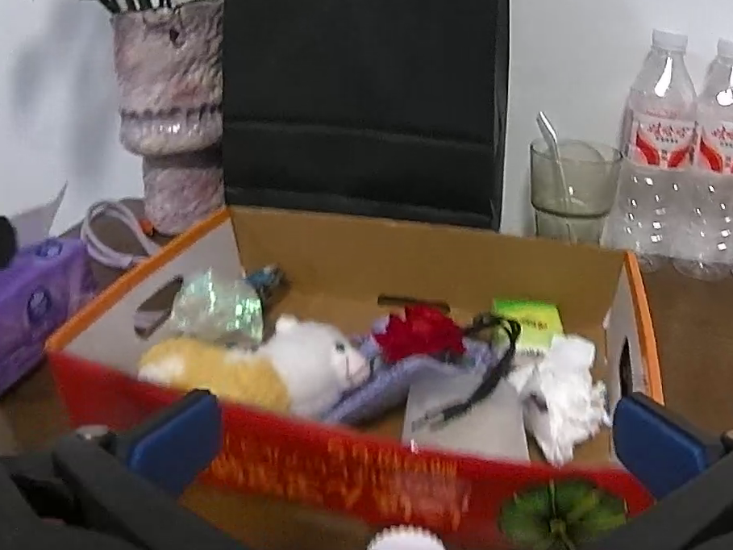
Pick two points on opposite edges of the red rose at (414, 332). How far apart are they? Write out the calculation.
True size ≈ 5.4 cm
Opposite edges: (376, 338), (460, 327)
Size in pixels = √((460 - 376)² + (338 - 327)²) = 85 px
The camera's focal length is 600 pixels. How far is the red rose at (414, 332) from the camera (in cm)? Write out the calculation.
Depth = focal length × true size / size in pixels = 600 × 5.4 / 85 = 38.1 cm
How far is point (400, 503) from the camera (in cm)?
27.0
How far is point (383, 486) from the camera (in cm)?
26.5
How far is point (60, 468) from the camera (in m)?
0.075
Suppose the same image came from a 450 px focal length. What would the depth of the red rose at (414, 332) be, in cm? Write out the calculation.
Depth = focal length × true size / size in pixels = 450 × 5.4 / 85 = 28.6 cm
